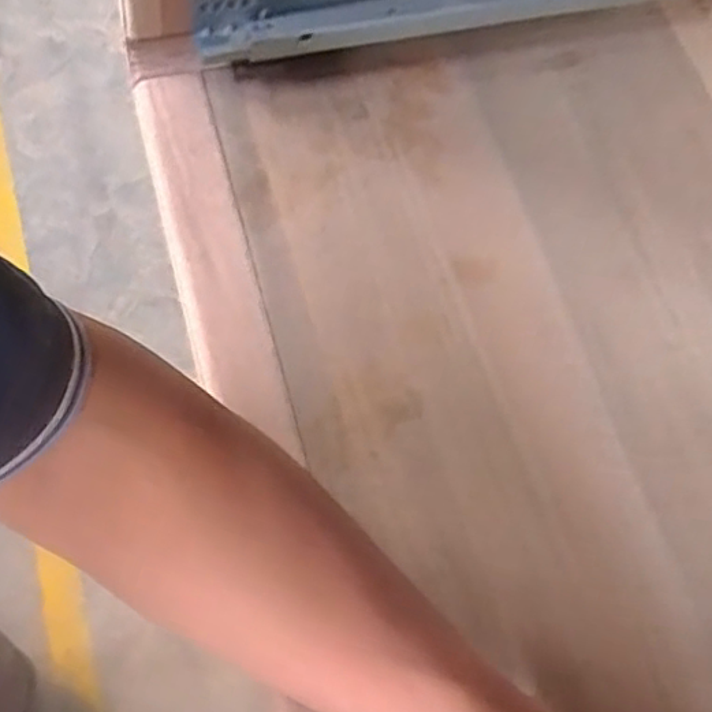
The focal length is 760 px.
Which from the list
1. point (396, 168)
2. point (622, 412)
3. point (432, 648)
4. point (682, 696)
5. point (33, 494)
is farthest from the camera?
point (396, 168)

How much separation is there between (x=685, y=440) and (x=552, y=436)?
0.072 metres

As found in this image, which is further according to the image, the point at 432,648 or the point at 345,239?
the point at 345,239

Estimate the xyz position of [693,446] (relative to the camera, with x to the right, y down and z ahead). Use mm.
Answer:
(180, 54, 460)

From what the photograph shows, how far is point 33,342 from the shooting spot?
23.4 centimetres

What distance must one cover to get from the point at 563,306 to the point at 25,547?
3.697 feet

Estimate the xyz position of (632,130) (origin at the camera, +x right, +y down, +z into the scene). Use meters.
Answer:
(0.170, -0.140, 0.557)

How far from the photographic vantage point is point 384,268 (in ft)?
1.570

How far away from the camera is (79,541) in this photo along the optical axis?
0.873ft

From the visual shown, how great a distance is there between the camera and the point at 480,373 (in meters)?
0.457

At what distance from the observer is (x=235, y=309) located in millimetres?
445

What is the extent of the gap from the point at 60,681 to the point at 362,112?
113.3cm

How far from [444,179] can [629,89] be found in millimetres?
149

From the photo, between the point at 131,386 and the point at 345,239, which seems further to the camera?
the point at 345,239

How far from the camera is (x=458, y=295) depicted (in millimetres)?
479

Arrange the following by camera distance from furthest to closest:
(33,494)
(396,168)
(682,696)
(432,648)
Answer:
(396,168)
(682,696)
(432,648)
(33,494)

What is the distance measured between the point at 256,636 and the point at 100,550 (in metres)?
0.066

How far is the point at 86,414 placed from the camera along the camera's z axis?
0.829 feet

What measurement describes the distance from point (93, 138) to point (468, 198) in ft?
4.628

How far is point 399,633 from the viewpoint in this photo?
0.286 meters

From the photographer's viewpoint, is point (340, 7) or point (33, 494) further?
point (340, 7)

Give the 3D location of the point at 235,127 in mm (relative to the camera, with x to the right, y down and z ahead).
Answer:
(-81, -144, 504)

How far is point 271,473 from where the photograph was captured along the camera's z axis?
0.926 feet
